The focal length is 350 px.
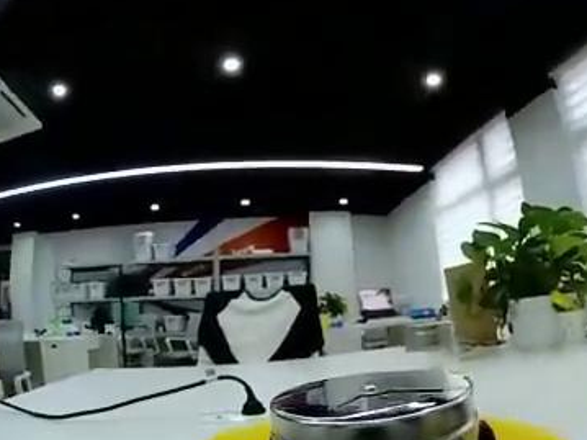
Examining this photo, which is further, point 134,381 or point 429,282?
point 429,282

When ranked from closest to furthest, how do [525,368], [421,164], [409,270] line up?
[525,368]
[421,164]
[409,270]

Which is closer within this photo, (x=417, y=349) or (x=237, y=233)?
(x=417, y=349)

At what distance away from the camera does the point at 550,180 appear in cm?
218.3

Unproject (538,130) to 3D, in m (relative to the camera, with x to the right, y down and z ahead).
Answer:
(1.990, -0.861, 2.307)

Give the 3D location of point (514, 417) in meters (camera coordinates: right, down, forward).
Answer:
(0.230, 0.213, 0.268)

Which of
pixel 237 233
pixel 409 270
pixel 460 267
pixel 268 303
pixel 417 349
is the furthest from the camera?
pixel 237 233

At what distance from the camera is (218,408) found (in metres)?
0.482

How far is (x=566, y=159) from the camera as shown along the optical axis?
2007mm

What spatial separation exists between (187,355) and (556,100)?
4758mm

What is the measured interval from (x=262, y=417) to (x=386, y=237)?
5278 millimetres

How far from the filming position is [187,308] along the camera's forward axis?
4809mm

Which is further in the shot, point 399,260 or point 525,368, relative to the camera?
point 399,260

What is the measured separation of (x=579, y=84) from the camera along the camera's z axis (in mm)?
1811

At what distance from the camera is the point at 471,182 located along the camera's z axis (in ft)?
11.056

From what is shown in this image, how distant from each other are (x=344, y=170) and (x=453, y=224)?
191.8cm

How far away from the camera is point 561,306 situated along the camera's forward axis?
0.557 m

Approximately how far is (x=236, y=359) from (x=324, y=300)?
2.184 meters

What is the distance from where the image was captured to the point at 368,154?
439.7 centimetres

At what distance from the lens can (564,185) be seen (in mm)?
2026

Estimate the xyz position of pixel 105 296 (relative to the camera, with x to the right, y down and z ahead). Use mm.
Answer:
(-2249, 761, 3519)

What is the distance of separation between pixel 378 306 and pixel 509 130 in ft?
7.041

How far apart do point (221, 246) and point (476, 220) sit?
3723 millimetres
